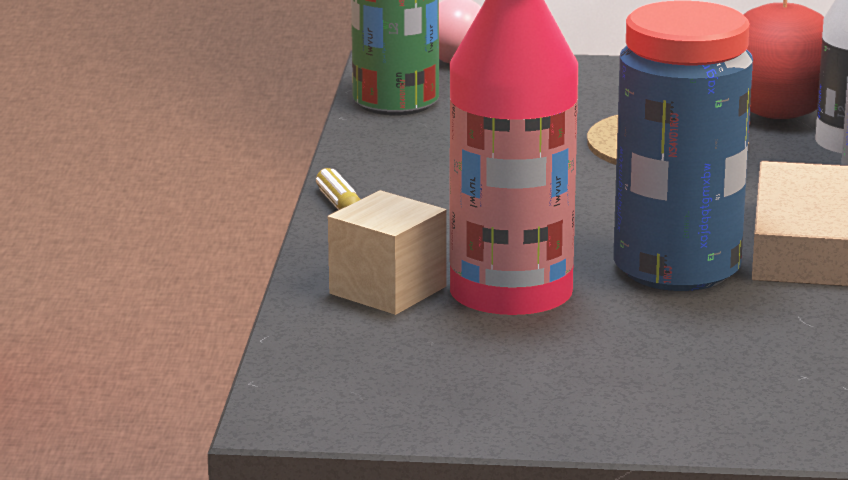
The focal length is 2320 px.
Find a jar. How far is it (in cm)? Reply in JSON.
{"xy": [682, 144], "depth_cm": 113.2}
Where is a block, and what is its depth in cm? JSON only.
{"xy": [387, 251], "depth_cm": 113.5}
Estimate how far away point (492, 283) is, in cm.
114.0
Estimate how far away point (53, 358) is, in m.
2.894
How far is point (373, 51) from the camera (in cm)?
138.9
